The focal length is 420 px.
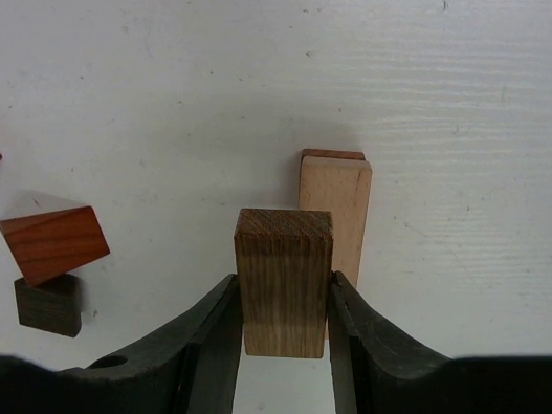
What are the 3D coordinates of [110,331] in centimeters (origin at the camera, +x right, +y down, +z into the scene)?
(-10.2, 7.7, 25.6)

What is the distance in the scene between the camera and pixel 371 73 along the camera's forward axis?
185mm

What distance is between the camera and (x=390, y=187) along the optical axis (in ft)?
0.662

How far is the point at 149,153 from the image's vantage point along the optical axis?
212 millimetres

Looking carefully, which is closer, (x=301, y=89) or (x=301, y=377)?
(x=301, y=89)

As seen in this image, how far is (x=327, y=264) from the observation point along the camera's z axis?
0.128m

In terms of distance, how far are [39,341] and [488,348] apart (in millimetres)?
276

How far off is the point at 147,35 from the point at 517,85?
6.57 inches

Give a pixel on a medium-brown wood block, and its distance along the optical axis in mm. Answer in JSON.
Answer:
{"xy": [283, 282], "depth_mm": 134}

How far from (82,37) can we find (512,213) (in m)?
0.221

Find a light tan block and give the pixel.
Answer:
(335, 207)

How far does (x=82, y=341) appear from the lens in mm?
262

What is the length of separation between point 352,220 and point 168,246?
10.6cm

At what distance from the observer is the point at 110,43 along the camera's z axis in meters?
0.195

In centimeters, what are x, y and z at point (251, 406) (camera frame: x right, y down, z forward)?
(-1.6, 13.0, 26.6)

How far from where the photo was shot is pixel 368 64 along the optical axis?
0.602ft

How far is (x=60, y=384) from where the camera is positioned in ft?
0.139

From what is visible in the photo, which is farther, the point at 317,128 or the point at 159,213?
the point at 159,213

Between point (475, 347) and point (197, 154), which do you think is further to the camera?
point (475, 347)
